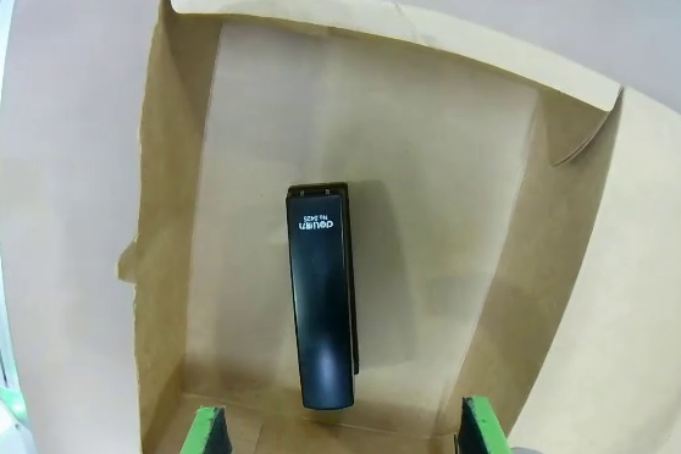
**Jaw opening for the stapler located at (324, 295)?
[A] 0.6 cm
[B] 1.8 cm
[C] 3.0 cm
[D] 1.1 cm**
C

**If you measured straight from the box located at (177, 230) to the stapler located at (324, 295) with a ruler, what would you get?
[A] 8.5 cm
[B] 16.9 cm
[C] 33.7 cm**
A

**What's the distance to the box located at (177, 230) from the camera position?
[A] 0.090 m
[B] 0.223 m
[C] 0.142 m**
B

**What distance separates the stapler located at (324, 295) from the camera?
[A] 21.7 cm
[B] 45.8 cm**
A

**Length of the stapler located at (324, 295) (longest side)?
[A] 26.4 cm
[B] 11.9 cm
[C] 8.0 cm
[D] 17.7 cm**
B

